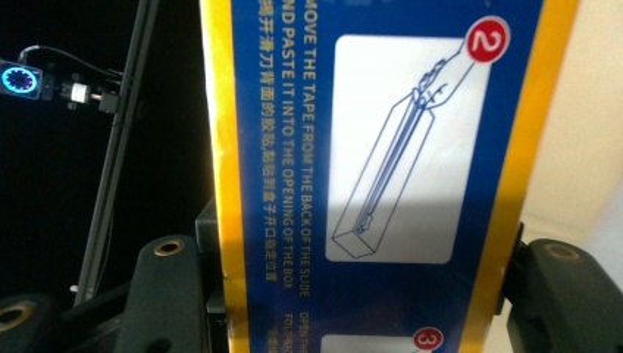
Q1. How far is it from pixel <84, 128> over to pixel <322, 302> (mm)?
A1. 846 millimetres

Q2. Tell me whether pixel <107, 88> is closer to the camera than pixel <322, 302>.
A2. no

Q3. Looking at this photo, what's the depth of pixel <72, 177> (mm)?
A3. 740 millimetres

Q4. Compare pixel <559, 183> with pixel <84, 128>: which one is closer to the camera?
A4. pixel <559, 183>

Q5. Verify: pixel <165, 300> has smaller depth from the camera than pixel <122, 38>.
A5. yes

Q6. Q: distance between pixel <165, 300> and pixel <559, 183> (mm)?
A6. 295 millimetres

